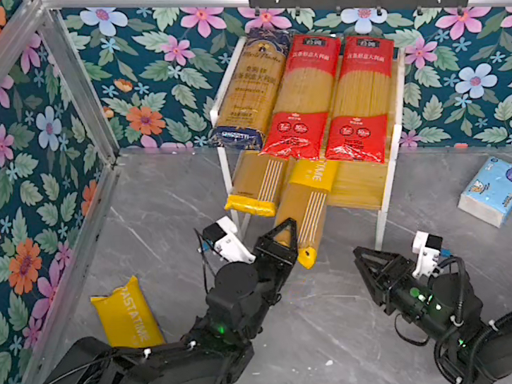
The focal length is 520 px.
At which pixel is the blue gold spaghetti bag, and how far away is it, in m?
(251, 94), 0.818 m
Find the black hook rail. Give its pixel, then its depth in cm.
(296, 1), 93.4 cm
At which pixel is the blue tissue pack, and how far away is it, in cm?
(493, 193), 107.7 cm
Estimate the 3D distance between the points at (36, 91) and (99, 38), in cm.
15.9
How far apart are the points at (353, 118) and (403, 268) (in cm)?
24.3
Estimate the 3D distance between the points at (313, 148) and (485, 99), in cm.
56.6
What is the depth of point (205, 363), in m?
0.625
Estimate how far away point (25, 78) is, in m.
0.959
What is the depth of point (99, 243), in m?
1.086
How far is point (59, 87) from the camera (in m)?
1.074
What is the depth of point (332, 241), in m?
1.065
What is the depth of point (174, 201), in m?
1.149
